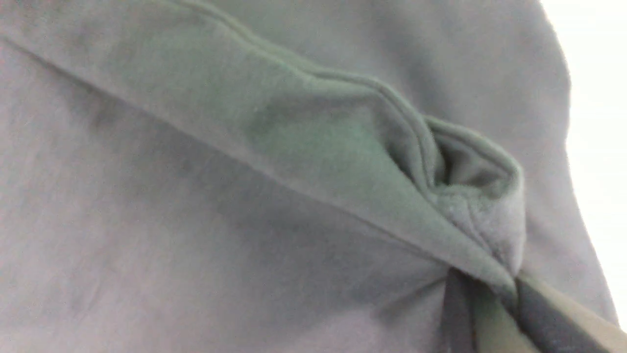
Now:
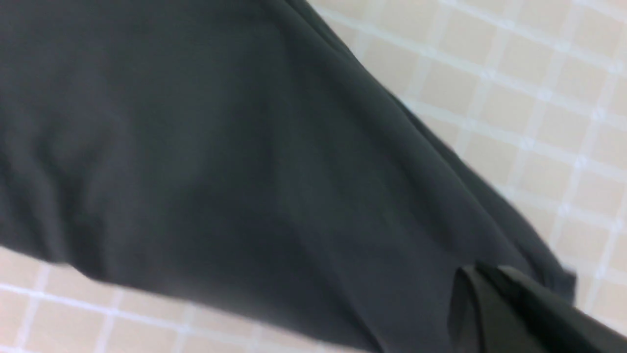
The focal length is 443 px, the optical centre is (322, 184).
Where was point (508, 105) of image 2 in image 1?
out of view
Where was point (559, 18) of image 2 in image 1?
out of view
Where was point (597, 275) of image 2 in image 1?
out of view
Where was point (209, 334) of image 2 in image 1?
out of view
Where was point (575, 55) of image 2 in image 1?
out of view
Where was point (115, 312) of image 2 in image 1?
out of view
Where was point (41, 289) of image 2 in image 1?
out of view
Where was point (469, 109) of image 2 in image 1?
out of view
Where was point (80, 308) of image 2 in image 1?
out of view
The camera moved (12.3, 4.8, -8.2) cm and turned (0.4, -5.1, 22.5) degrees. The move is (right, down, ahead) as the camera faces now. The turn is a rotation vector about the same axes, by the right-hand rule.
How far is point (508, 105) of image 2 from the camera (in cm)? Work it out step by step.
Same point in image 1: out of view, so can't triangulate
Depth by eye ≈ 31.7 cm
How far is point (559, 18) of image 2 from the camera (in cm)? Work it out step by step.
Same point in image 1: out of view, so can't triangulate
Depth by eye ≈ 31.8 cm
